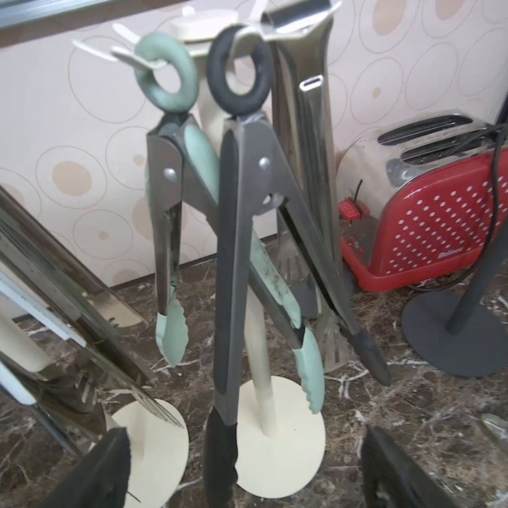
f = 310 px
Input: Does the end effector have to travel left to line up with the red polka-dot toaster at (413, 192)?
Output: no
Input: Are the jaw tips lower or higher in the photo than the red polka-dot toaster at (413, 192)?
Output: lower
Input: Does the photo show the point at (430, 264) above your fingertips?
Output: yes
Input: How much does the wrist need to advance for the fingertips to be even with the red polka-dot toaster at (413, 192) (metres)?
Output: around 0.339 metres
